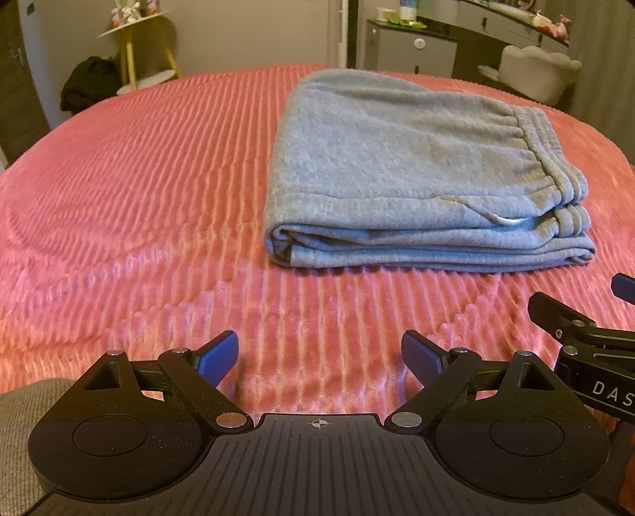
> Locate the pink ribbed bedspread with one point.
(139, 179)
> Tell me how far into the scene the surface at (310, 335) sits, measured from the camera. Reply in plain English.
182 millimetres, roughly.
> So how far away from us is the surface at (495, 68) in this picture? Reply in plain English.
Somewhere near 1143 millimetres.
